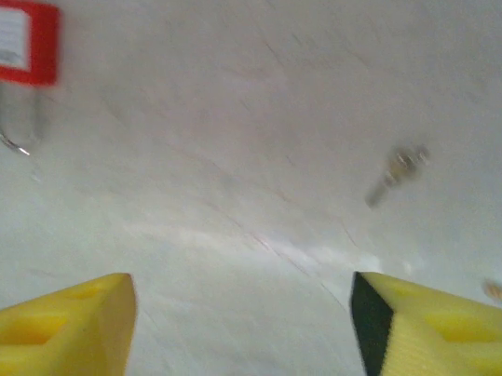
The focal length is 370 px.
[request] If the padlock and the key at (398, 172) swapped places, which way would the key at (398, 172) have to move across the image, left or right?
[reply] Left.
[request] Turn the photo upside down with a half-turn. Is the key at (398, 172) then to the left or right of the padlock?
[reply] Left.
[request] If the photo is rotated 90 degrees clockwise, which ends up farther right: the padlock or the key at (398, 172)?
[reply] The padlock.
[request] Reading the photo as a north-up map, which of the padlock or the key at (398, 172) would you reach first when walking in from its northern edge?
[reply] The padlock.
